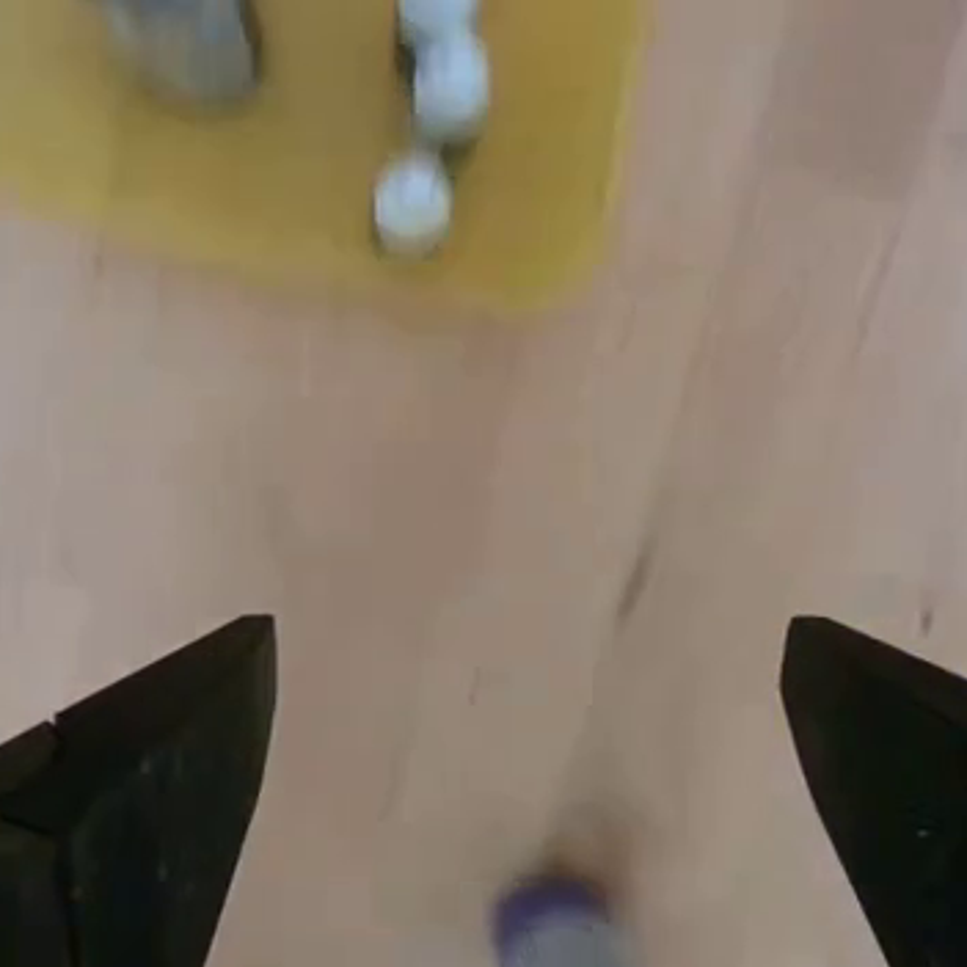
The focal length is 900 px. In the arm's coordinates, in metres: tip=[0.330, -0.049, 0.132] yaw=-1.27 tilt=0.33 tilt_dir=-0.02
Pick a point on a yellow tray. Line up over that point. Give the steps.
Yellow tray: at (235, 191)
Where the gripper would land: (410, 558)
Gap right in the image ≈ -0.046 m
Gap up in the image ≈ 0.096 m
Image right, in the arm's axes = (cos(yaw), sin(yaw)) = (cos(-1.27), sin(-1.27)) = (0.296, -0.955)
Image up, in the arm's axes = (-sin(yaw), cos(yaw)) = (0.955, 0.296)
Move = gap right * image right + gap up * image up = -0.046 * (0.296, -0.955) + 0.096 * (0.955, 0.296) = (0.078, 0.072) m
Goal = tip + move = (0.330, -0.049) + (0.078, 0.072) = (0.408, 0.023) m
Length of the move = sqrt(0.078^2 + 0.072^2) = 0.106 m
Already lined up (within 0.02 m)? 0.106 >= 0.02, so no
